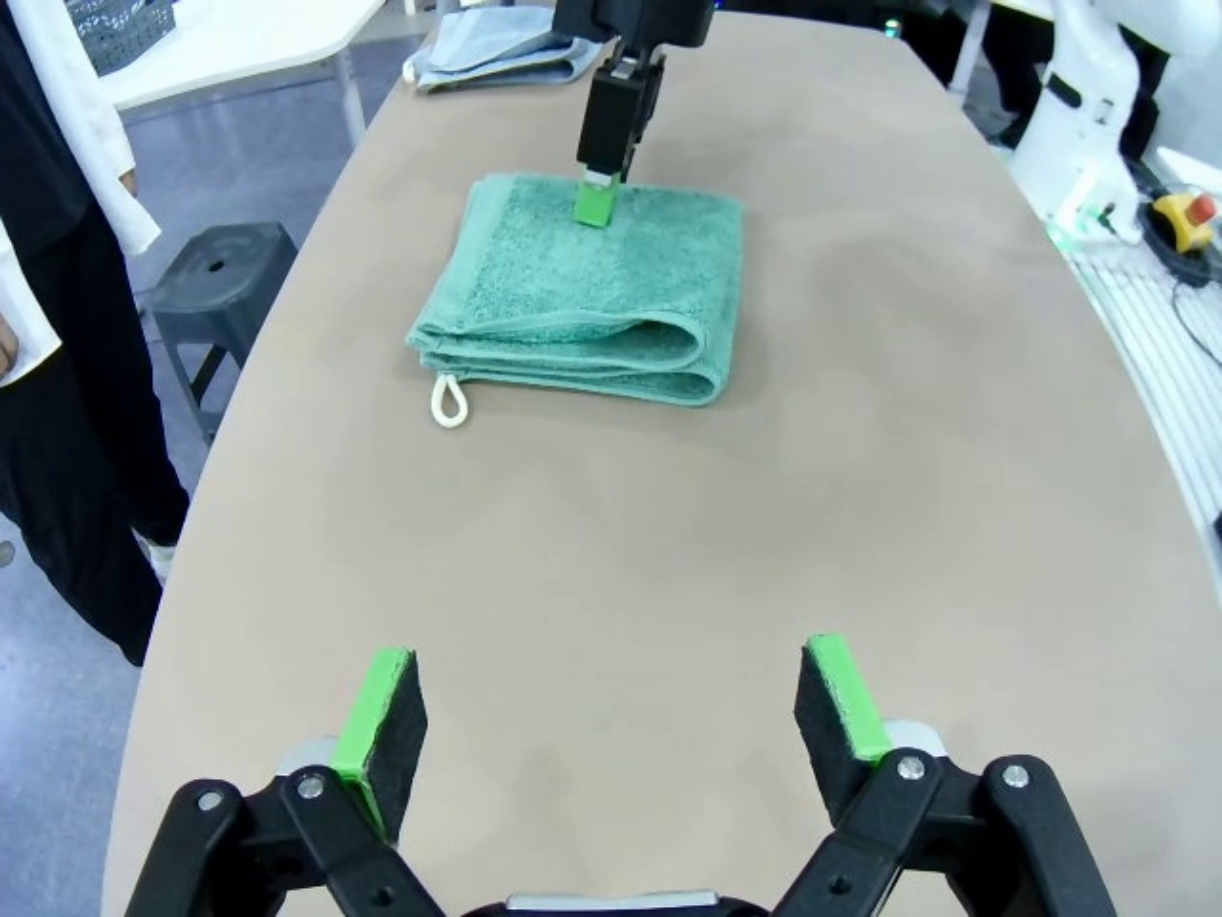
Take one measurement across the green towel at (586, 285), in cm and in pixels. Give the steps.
Actual size ≈ 17.4 cm
Opposite edges: (446, 270), (738, 303)
Size in the image = sqrt((738 - 446)^2 + (303 - 270)^2) = 294 px
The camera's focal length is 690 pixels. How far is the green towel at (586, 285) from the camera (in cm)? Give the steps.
Distance from the camera = focal length * actual size / size in the image = 690 * 17.4 / 294 = 40.8 cm
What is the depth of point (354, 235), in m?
0.461
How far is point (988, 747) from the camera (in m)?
0.260
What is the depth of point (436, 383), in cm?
37.8
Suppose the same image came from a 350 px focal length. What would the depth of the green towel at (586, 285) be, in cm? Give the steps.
Distance from the camera = focal length * actual size / size in the image = 350 * 17.4 / 294 = 20.7 cm
